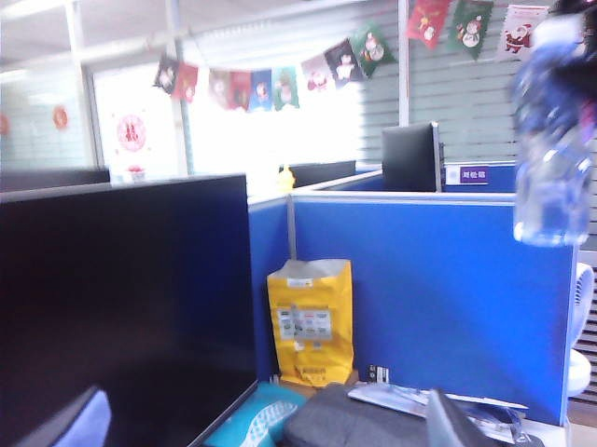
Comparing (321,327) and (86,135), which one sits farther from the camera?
(86,135)

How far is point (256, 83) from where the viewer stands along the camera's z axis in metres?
2.566

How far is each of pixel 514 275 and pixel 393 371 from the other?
1.115 ft

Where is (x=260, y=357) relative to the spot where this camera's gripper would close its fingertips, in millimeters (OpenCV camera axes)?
(-92, 255, 840)

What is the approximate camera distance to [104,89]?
10.148 feet

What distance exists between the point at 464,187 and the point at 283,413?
64.71 inches

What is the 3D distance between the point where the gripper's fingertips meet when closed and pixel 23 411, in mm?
376

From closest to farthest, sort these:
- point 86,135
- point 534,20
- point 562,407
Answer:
point 562,407 < point 534,20 < point 86,135

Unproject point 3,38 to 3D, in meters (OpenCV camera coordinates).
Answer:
(-2.459, -1.512, 3.414)

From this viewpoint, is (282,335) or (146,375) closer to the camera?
(146,375)

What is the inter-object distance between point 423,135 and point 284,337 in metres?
0.601

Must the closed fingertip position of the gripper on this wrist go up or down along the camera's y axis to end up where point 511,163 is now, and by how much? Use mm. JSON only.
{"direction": "up", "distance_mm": 332}

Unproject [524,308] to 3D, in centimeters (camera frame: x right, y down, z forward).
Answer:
(42.1, 16.2, 82.1)

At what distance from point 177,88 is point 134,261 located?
2623 mm

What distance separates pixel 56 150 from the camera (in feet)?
11.130

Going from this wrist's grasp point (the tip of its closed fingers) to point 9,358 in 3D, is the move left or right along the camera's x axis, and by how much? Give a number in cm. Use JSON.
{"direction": "left", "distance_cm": 23.6}

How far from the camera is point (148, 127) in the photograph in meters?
2.982

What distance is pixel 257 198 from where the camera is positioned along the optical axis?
93.3cm

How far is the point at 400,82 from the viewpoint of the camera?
2.220 m

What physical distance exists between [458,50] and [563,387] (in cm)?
177.6

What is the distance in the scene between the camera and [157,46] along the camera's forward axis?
2.833 m

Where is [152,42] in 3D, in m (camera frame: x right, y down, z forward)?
(-1.027, -1.219, 2.842)

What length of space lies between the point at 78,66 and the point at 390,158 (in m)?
2.865

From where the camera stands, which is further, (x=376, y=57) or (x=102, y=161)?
(x=102, y=161)

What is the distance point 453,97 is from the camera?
84.79 inches

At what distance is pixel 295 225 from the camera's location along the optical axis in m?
1.029

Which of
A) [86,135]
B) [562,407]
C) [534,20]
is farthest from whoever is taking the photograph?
[86,135]
